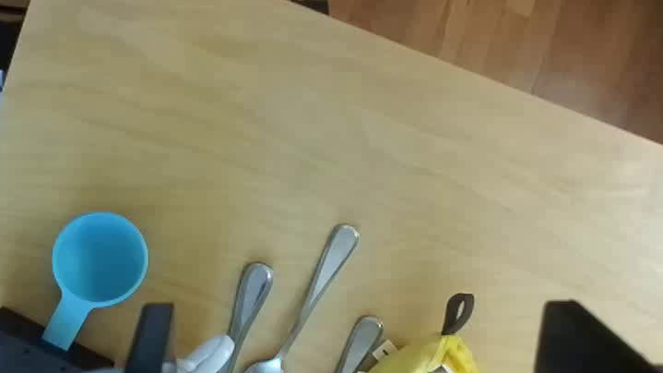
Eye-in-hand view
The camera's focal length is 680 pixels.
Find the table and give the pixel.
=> <422, 177>
